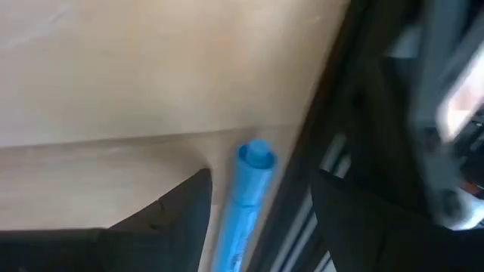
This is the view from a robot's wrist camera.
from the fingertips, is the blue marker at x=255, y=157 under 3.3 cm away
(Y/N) Y
